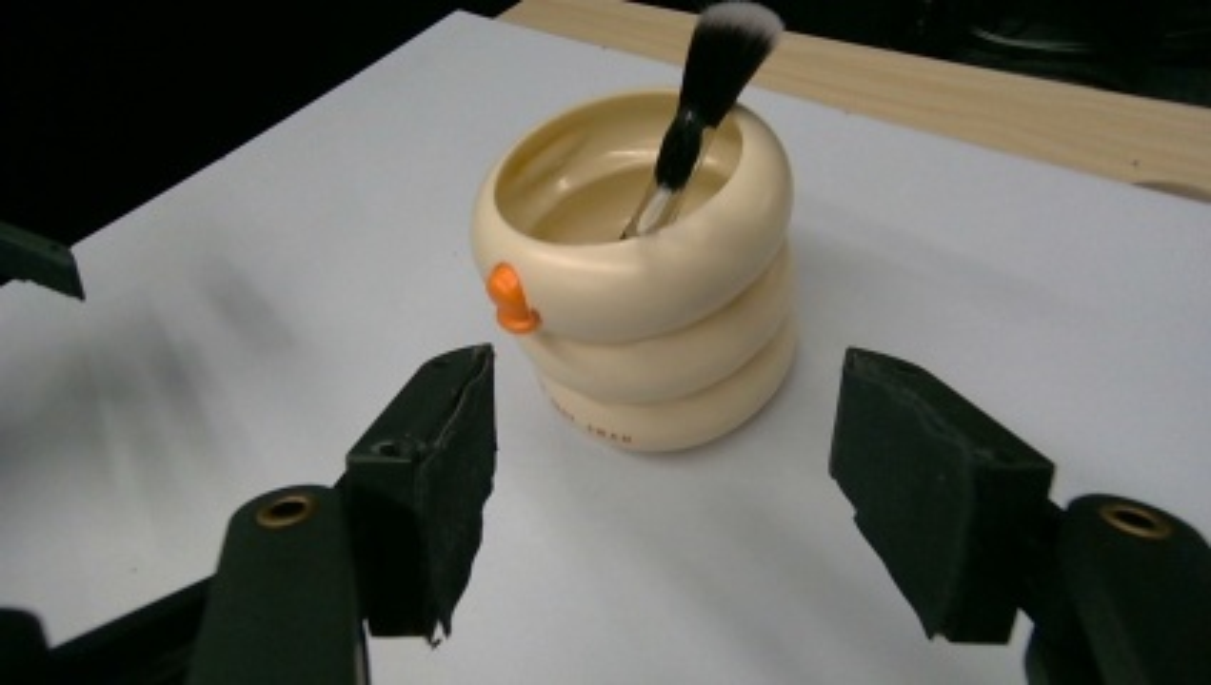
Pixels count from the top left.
> How far do you reckon the small orange knob at (515, 315) is from the makeup brush at (738, 29) in inches? Leave out the unit.
4.0
> How far away from the viewer does the cup sit in inches? Leave out the unit.
6.8
> What's the camera's distance to the makeup brush in inches? Leave out the unit.
6.8
